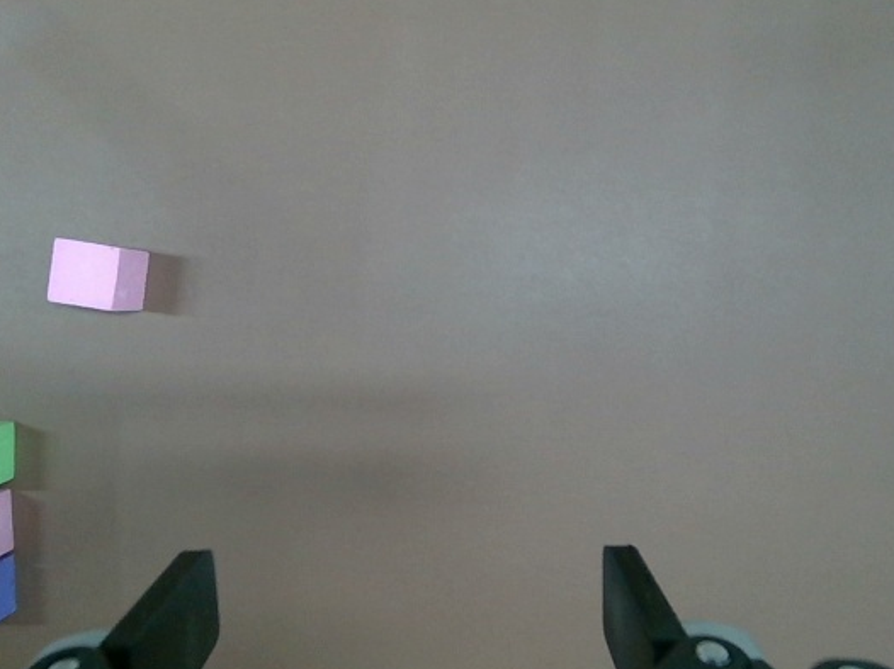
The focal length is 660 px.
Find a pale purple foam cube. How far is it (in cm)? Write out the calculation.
Pixel: (94, 275)
Endpoints: (93, 308), (103, 245)
Span in pixels = √((103 − 93)² + (308 − 245)²) = 64 px
True span ≈ 6.0 cm
Depth = focal length × true span / span in pixels = 660 × 6.0 / 64 = 61.9 cm
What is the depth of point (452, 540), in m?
0.657
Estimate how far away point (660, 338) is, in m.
0.646
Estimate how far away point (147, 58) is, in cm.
65.9
